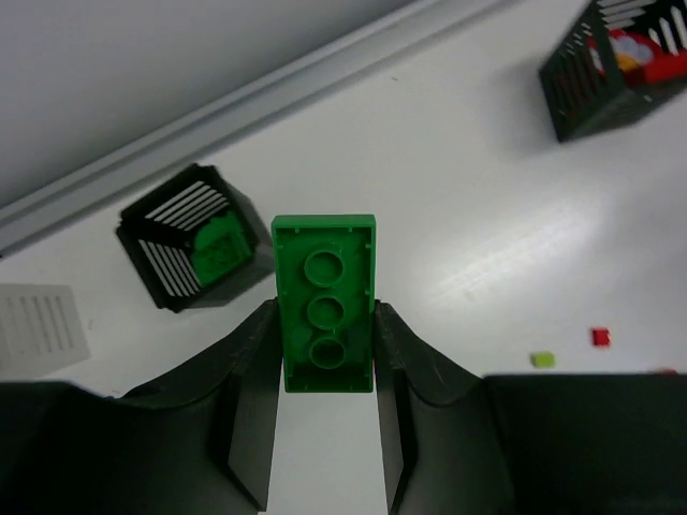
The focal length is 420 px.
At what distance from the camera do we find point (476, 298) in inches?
14.99

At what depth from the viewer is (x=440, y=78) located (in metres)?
0.402

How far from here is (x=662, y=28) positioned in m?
0.330

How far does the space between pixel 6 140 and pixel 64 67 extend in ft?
0.332

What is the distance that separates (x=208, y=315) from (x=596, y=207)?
1.222 ft

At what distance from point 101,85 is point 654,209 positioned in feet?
1.638

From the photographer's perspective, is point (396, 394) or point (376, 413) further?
point (376, 413)

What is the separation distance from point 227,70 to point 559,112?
12.44 inches

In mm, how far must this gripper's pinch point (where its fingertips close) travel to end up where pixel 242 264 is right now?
156

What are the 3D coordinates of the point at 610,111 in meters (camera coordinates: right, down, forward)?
(0.202, -0.113, 0.320)

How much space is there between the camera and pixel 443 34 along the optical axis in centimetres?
41.6

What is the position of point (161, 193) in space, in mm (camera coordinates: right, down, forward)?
(-133, -46, 300)

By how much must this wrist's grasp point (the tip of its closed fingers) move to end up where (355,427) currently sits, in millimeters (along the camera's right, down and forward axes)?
(14, 134, 229)

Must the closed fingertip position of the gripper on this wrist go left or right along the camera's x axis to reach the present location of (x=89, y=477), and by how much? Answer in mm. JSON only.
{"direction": "left", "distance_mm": 20}

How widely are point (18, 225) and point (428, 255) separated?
42.2 cm

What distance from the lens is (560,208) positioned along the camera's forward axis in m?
0.383

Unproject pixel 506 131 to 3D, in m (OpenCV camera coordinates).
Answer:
(0.149, -0.119, 0.393)

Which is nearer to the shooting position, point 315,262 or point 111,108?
point 315,262

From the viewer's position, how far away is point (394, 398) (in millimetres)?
84

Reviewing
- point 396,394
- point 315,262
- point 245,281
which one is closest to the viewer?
point 396,394

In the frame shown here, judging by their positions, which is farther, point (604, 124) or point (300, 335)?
point (604, 124)

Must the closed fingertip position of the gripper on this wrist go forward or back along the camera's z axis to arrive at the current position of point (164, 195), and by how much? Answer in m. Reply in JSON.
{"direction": "forward", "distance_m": 0.155}

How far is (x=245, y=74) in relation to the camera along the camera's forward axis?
429mm

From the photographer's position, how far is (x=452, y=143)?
1.297ft

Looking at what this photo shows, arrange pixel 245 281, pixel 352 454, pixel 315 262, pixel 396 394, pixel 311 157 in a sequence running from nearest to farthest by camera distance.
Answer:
pixel 396 394 → pixel 315 262 → pixel 245 281 → pixel 352 454 → pixel 311 157

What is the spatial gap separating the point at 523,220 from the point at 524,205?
0.046 feet

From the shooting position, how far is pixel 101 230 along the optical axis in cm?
41.2
